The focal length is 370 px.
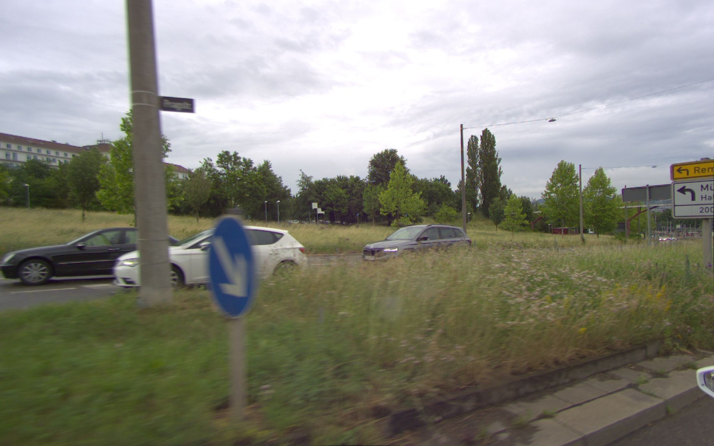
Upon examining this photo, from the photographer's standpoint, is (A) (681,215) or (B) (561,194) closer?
(A) (681,215)

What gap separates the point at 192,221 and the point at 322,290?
3.30 metres

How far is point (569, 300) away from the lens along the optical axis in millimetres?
4326

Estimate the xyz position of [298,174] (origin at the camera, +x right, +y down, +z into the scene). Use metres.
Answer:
(-12.40, -9.96, 73.48)

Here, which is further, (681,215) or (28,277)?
(28,277)

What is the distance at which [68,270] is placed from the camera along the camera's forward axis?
359 inches

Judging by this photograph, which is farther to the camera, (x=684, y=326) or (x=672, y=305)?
(x=672, y=305)

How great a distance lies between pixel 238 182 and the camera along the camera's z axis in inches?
2334

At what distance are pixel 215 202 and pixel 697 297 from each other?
62864mm

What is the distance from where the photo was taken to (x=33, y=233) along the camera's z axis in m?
19.7

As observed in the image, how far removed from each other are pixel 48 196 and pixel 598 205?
4093 inches

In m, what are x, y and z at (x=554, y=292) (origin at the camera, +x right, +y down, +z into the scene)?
(2.60, 0.86, 4.90)

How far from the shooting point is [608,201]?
68.0 meters

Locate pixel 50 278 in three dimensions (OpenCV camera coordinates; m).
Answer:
(-7.68, 1.26, 9.07)

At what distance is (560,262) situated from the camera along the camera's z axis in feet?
23.5

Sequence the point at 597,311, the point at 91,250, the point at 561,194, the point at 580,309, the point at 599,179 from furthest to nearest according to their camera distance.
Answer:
1. the point at 599,179
2. the point at 561,194
3. the point at 91,250
4. the point at 580,309
5. the point at 597,311

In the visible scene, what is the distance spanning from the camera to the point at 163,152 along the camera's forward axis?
22715 millimetres

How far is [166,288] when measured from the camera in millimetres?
5276

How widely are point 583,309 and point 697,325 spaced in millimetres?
1874

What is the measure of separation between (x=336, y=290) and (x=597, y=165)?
7952 cm

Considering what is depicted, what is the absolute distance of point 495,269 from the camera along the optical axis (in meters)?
5.62

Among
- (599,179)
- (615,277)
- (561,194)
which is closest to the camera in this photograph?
(615,277)

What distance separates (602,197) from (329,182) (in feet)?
172
